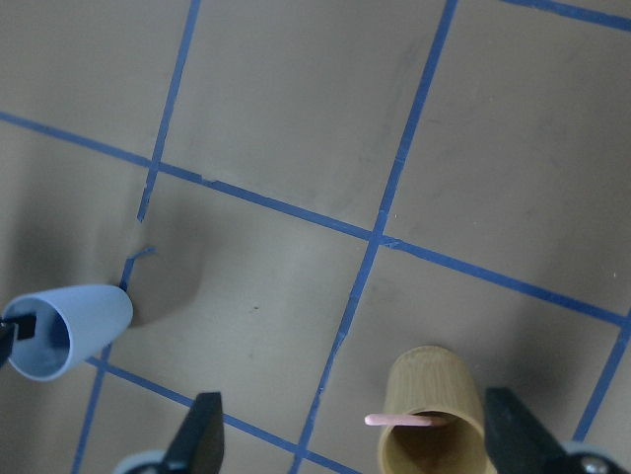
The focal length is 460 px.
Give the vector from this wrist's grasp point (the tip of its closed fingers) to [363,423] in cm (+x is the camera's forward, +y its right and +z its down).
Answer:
(27.1, 3.1, 11.7)

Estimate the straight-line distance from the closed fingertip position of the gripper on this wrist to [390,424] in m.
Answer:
0.19

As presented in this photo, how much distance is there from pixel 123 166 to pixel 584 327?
1.504 feet

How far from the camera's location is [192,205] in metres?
0.46

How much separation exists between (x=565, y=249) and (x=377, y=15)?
26.3 centimetres

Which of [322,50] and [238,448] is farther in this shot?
[238,448]

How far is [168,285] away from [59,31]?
0.29m

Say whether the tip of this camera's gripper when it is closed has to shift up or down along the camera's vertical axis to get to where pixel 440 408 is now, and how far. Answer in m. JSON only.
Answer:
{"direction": "down", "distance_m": 0.066}

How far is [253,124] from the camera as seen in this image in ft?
1.45

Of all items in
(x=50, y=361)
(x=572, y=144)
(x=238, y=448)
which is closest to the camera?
(x=572, y=144)

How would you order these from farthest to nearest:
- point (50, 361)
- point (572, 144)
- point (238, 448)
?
point (238, 448) > point (50, 361) > point (572, 144)

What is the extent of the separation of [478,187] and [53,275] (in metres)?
0.44

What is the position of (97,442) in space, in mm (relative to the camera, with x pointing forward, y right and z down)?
(492, -237, 221)

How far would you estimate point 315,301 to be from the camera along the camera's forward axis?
43.6cm

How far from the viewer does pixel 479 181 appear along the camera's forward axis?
1.315ft

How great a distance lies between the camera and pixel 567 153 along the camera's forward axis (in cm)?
38.5

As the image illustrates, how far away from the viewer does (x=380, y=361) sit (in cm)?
42.5

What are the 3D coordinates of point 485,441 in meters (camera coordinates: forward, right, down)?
(0.152, 0.056, 0.068)

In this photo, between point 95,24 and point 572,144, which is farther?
point 95,24

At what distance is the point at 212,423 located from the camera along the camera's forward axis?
133mm

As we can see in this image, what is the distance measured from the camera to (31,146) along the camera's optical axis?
49.3 centimetres

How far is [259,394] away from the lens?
45.1 cm

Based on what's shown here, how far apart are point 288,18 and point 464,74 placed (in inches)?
6.71

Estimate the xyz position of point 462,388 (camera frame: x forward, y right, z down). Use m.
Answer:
(0.362, 0.115, 0.119)

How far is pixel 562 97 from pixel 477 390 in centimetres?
26.3

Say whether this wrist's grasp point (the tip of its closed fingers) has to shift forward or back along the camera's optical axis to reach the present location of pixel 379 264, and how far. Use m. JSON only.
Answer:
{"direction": "forward", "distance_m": 0.262}
